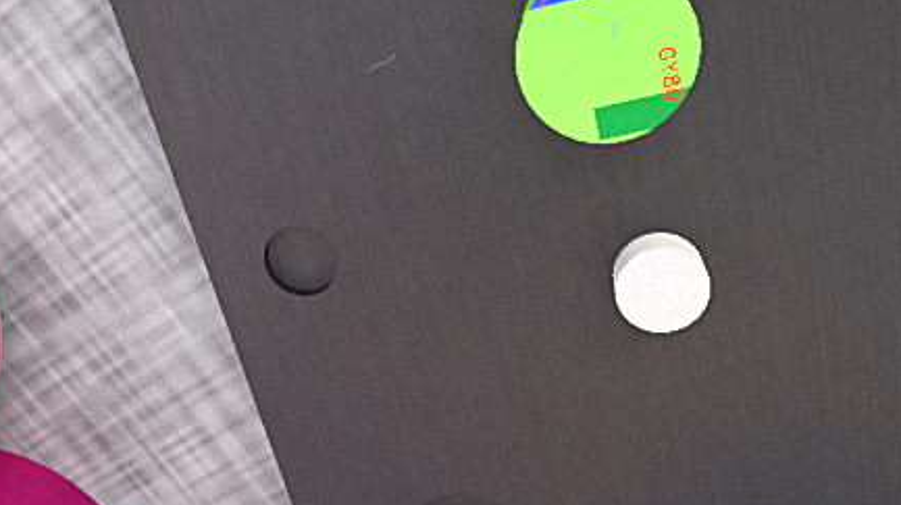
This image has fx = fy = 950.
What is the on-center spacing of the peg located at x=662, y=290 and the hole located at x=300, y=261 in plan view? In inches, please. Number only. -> 3.2
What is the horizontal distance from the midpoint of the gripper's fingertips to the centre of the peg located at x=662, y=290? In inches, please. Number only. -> 2.0
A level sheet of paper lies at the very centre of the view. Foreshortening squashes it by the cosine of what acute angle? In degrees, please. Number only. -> 22
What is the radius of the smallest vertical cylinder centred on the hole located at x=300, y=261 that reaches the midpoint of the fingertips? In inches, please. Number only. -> 1.4
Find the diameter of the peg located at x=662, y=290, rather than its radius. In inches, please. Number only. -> 0.8
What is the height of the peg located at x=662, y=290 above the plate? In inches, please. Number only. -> 0.4
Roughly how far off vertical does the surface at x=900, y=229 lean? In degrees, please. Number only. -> 90
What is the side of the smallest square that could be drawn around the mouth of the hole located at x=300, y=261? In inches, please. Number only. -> 0.7
